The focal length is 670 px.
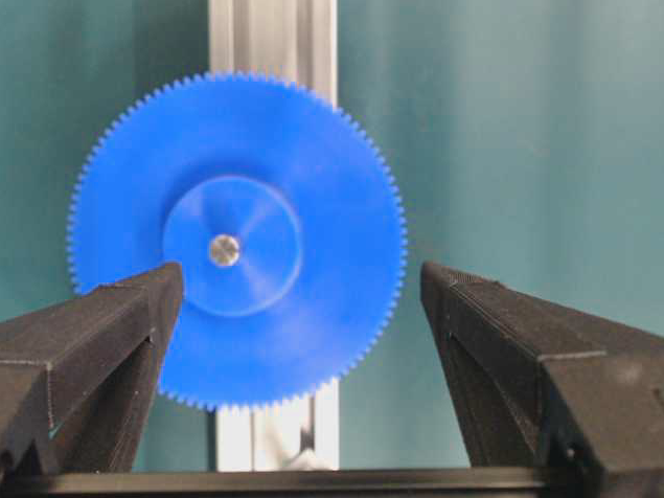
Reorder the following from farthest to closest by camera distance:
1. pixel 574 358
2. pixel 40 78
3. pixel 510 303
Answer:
1. pixel 40 78
2. pixel 510 303
3. pixel 574 358

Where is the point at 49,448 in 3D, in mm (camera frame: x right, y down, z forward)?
(-44, 31, 102)

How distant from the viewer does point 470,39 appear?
33.9 cm

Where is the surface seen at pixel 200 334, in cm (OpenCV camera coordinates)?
(-5.8, 3.8, 29.3)

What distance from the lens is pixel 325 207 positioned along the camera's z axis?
11.37 inches

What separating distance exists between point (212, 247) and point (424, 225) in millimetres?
127

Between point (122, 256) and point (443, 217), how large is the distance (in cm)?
16.2

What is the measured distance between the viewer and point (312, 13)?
313 millimetres

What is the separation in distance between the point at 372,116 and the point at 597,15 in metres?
0.12

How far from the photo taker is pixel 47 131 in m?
0.34

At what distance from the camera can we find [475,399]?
0.13 meters

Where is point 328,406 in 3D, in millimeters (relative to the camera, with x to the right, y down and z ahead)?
(-2, 76, 323)

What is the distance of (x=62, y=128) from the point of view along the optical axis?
1.112 ft

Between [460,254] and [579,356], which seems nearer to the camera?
[579,356]

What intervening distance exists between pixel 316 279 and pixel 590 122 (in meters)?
0.17

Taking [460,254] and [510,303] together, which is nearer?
[510,303]

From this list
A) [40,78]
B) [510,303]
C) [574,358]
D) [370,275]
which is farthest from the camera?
[40,78]

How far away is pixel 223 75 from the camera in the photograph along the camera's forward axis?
0.940 feet

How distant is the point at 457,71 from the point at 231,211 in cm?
14.3

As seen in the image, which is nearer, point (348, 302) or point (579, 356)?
point (579, 356)

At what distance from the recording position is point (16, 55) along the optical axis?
0.34 m

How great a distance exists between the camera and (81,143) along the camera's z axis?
1.115 ft

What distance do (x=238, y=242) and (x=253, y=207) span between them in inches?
0.64
